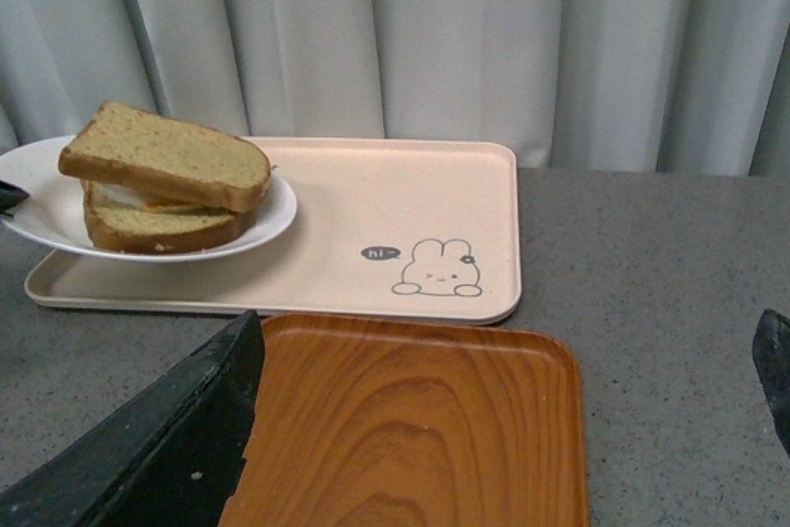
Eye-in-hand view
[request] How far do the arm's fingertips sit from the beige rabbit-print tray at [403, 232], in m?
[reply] approx 0.422 meters
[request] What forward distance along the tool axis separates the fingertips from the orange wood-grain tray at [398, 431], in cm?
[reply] Roughly 15.3 centimeters.
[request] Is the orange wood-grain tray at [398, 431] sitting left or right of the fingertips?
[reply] My answer: left.
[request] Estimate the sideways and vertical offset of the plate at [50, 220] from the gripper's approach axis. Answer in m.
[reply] The sideways and vertical offset from the gripper's axis to the plate at [50, 220] is 0.300 meters to the left and 0.165 meters down.
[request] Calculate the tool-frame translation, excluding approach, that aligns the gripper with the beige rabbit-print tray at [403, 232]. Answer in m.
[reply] Shift 0.048 meters to the left and 0.221 meters down.
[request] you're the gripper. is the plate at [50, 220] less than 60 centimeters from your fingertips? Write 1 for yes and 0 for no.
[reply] 1
